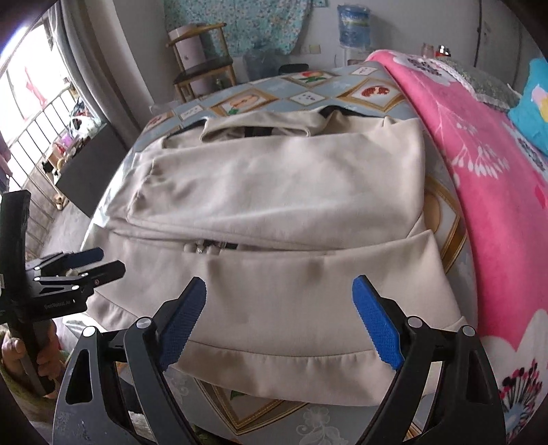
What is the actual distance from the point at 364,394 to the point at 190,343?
0.475 ft

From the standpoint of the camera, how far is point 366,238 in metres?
0.169

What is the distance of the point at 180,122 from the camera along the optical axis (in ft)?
1.384

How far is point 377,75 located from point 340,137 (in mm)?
317

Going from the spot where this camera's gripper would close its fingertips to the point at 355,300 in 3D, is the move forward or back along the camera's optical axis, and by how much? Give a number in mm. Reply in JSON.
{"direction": "back", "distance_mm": 24}

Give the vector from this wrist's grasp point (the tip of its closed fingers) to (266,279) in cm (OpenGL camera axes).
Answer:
(-1.2, -1.1, -4.6)

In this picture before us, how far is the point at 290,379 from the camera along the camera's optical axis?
0.123 metres

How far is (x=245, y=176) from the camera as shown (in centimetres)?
25.3

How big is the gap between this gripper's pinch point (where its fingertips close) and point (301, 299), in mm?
44

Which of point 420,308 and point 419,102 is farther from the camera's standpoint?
point 419,102

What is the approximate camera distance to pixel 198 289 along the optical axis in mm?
103

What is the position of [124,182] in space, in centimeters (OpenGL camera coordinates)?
(-26.9, 7.3, -28.7)

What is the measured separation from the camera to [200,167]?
0.282m

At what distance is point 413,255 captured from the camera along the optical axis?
0.150 metres

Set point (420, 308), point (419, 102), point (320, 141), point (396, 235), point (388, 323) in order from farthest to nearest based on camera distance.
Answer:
point (419, 102), point (320, 141), point (396, 235), point (420, 308), point (388, 323)

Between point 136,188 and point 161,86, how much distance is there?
1.562 metres

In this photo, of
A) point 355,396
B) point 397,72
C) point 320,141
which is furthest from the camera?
point 397,72

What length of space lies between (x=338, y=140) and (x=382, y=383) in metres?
0.259

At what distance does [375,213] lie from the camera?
0.173 metres

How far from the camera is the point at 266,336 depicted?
14.8 centimetres

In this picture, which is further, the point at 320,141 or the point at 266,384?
the point at 320,141

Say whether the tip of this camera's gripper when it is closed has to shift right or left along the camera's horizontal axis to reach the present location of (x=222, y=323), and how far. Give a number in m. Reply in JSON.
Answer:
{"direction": "left", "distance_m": 0.050}

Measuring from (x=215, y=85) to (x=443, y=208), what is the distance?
6.322 ft

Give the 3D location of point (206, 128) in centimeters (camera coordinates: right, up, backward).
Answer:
(-11.6, 15.3, -29.6)

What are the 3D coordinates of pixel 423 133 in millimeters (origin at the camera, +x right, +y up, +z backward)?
(213, 135, -236)

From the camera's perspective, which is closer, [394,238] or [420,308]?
[420,308]

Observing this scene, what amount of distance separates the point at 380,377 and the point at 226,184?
0.841ft
